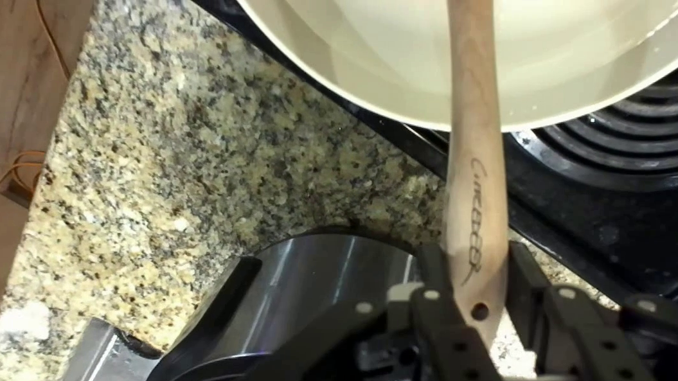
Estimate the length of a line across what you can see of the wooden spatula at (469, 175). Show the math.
True span ≈ 2.0 cm
Endpoints: (447, 175), (506, 175)
Span in the image = 506 − 447 = 59 px
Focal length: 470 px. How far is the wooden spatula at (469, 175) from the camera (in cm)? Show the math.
Distance from the camera = focal length × true span / span in the image = 470 × 2.0 / 59 = 15.9 cm
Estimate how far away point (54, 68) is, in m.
1.28
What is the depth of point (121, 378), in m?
0.84
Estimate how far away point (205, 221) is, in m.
0.45
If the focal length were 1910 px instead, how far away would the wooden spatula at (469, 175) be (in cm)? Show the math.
Distance from the camera = focal length × true span / span in the image = 1910 × 2.0 / 59 = 64.7 cm
